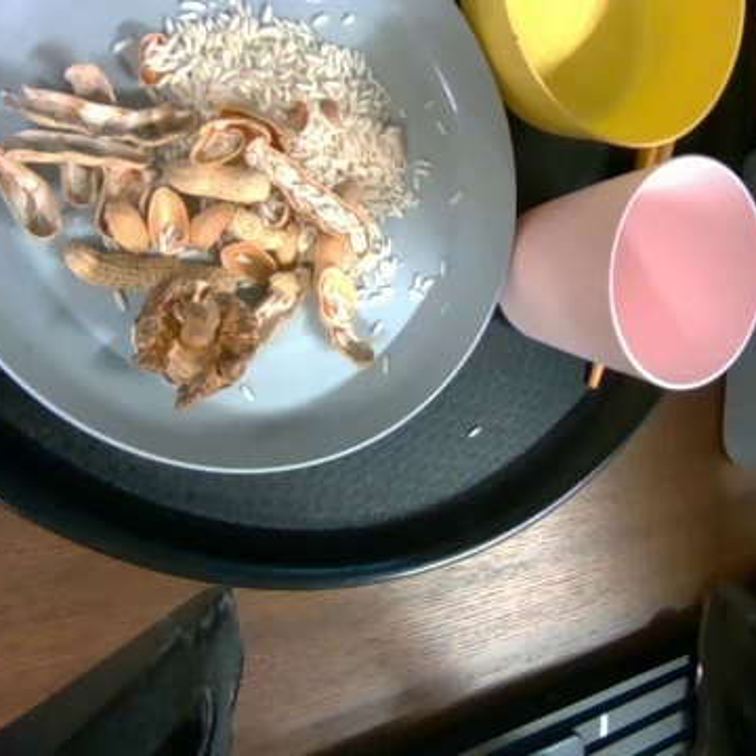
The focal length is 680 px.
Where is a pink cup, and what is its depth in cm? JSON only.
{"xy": [635, 276], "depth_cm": 28.9}
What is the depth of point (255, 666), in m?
0.260
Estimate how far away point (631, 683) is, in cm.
35.8
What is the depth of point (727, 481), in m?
0.394
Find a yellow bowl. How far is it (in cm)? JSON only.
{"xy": [612, 66], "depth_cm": 29.8}
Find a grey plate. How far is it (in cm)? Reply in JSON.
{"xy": [47, 324], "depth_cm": 19.8}
